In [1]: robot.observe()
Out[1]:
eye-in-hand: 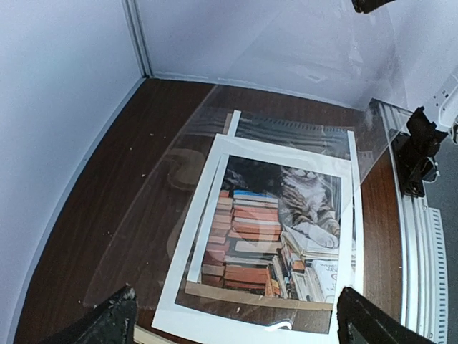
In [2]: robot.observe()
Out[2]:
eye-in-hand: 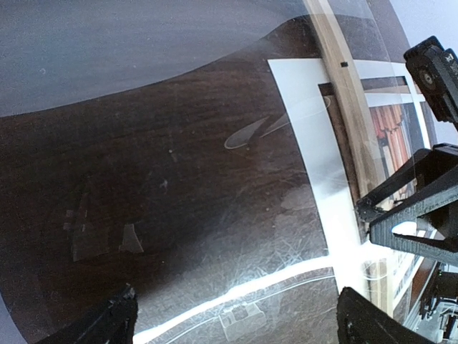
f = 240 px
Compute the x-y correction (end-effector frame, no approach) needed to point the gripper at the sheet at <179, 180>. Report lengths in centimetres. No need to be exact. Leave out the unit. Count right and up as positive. -3, +3
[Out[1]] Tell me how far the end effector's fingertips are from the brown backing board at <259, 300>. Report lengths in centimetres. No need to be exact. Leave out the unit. 29
